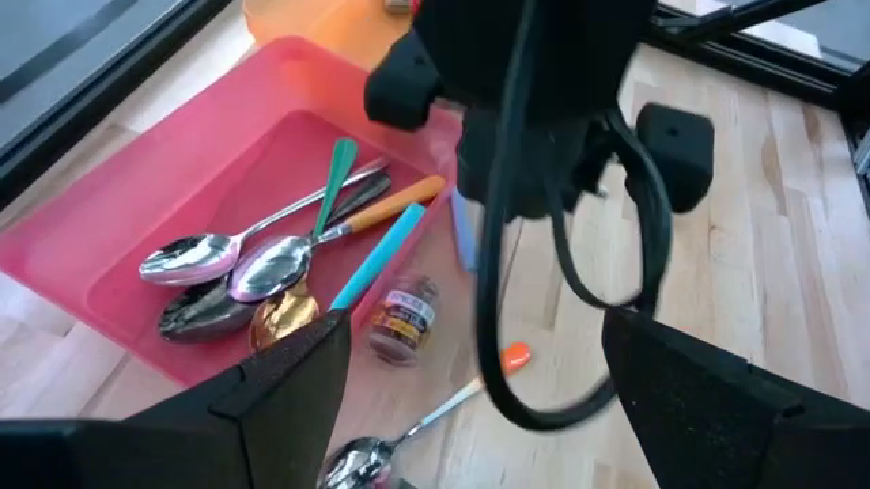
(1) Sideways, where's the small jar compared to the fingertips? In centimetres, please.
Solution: left: 3.3 centimetres
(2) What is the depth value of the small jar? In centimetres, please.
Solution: 28.1 centimetres
